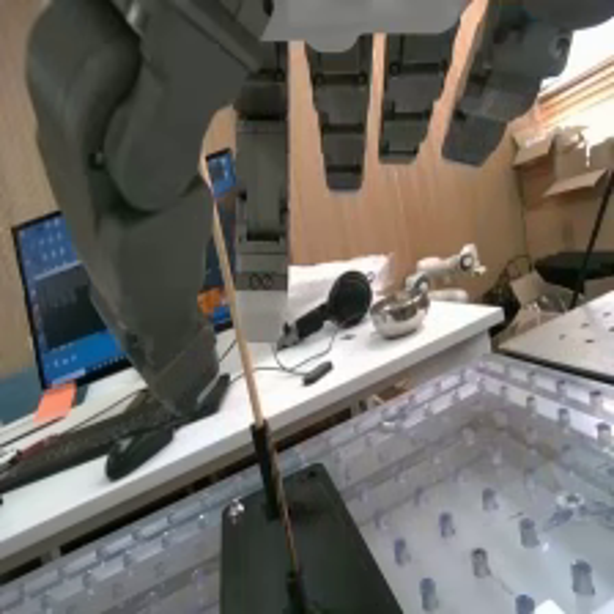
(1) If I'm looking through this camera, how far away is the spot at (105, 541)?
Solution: 10.5 in
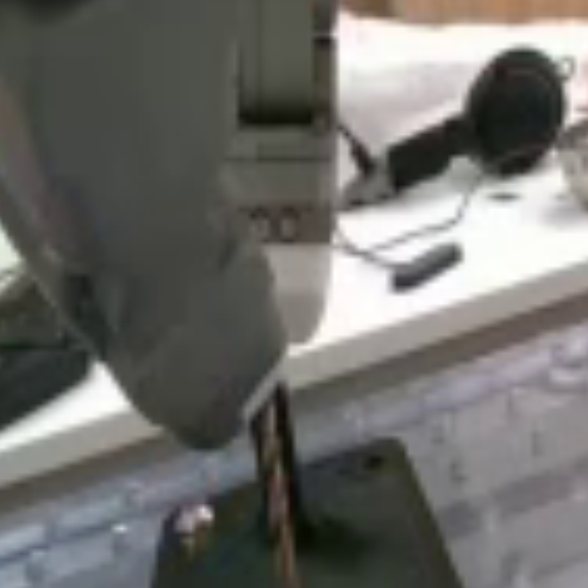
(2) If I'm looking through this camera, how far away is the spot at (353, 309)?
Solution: 25.2 in
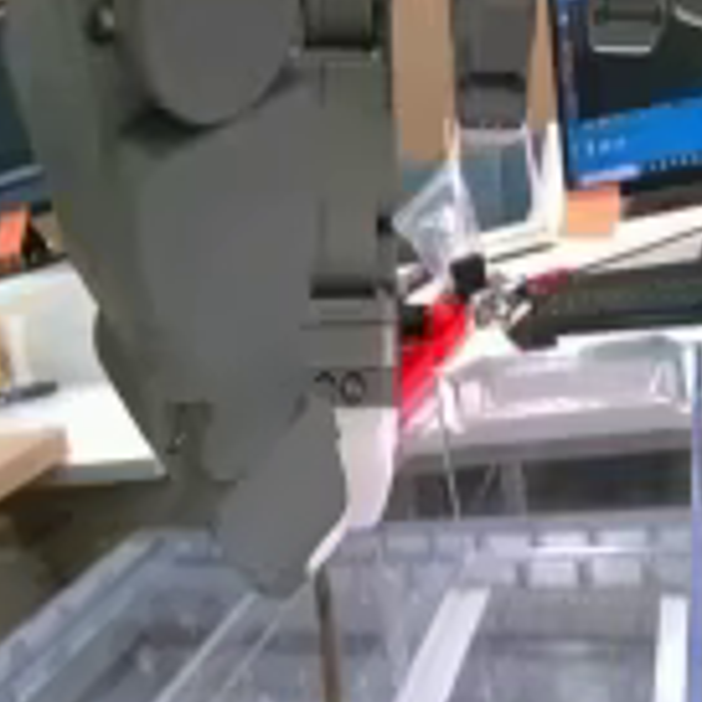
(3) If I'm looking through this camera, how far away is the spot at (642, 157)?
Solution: 34.1 in
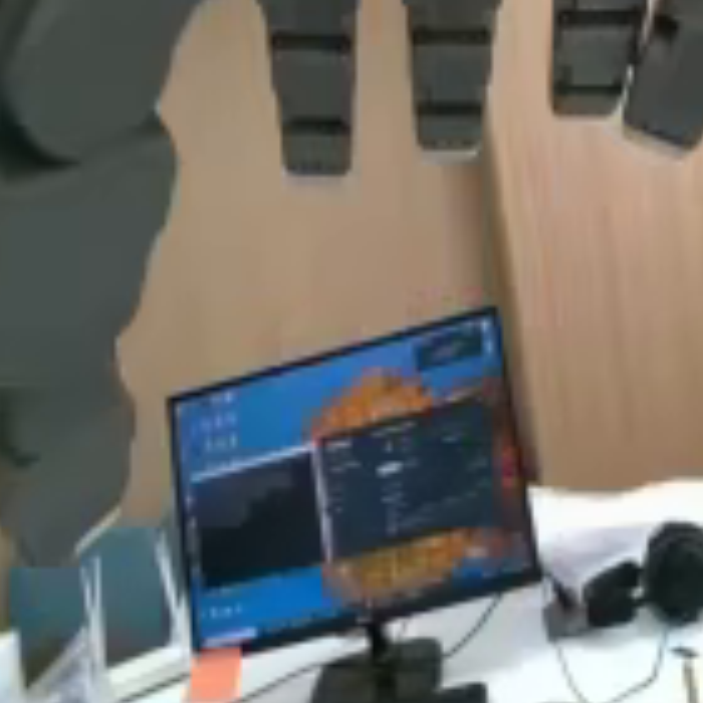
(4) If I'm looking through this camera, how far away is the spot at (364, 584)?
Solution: 40.8 in
